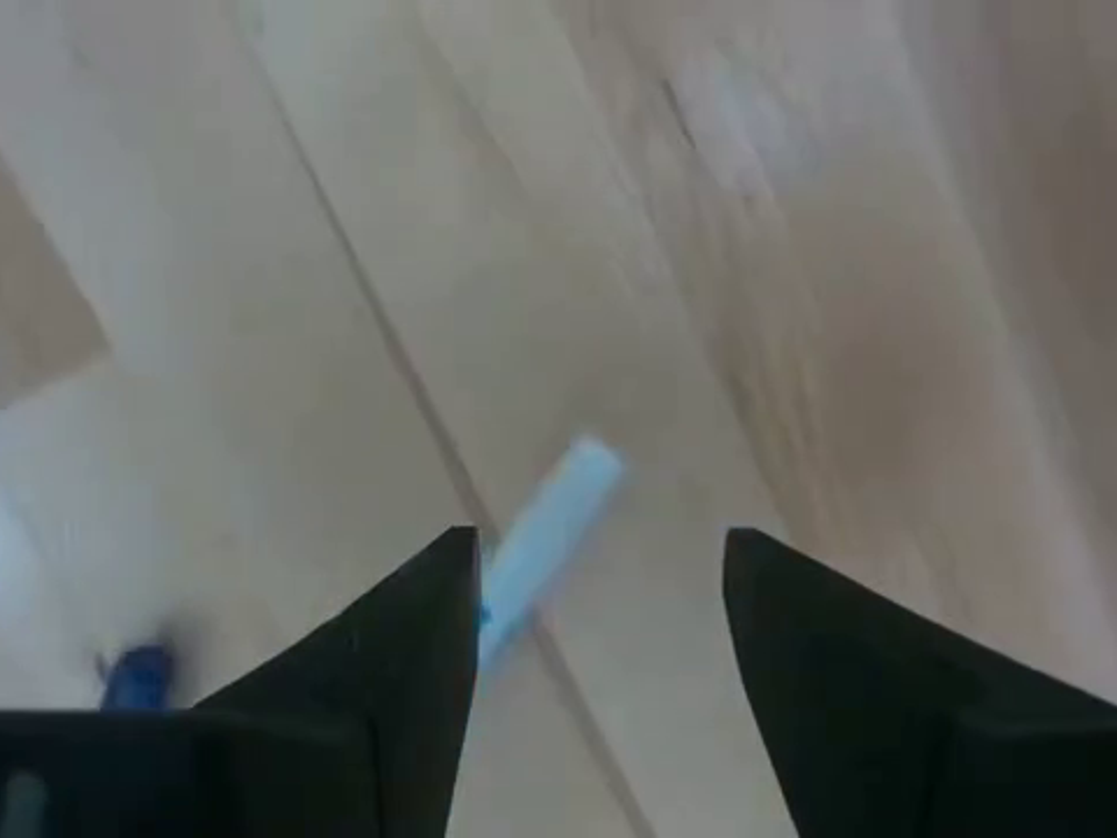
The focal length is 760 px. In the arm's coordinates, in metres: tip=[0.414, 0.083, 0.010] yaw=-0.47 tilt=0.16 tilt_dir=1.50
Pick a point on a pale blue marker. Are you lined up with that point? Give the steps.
Pale blue marker: pixel (541, 541)
Spot straight below the gripper: (599, 507)
Gap right in the image ≈ -0.010 m
Gap up in the image ≈ -0.006 m
Image right, in the arm's axes = (cos(yaw), sin(yaw)) = (cos(-0.47), sin(-0.47)) = (0.892, -0.453)
Image up, in the arm's axes = (-sin(yaw), cos(yaw)) = (0.453, 0.892)
Move = gap right · image right + gap up · image up = -0.010 · (0.892, -0.453) + (-0.006) · (0.453, 0.892) = (-0.012, -0.001) m
Goal = tip + move = (0.414, 0.083) + (-0.012, -0.001) = (0.402, 0.082) m
Distance to move = √((-0.012)² + (-0.001)²) = 0.012 m
Lined up (within 0.02 m)? 0.012 < 0.02, so yes
